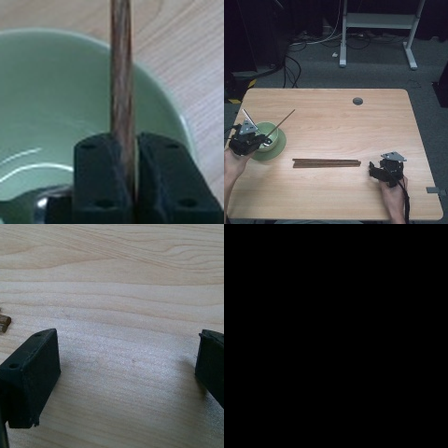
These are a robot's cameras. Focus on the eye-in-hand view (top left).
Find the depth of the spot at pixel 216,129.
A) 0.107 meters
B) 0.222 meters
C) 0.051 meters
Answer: B)
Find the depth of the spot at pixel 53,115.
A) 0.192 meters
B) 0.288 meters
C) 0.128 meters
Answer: A)
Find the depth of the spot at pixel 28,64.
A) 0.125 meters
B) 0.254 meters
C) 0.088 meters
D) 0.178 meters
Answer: D)
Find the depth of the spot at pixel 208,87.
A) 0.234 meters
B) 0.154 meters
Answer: A)
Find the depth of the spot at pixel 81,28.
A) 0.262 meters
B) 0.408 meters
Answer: A)
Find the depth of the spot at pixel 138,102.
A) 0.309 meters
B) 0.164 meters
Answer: B)
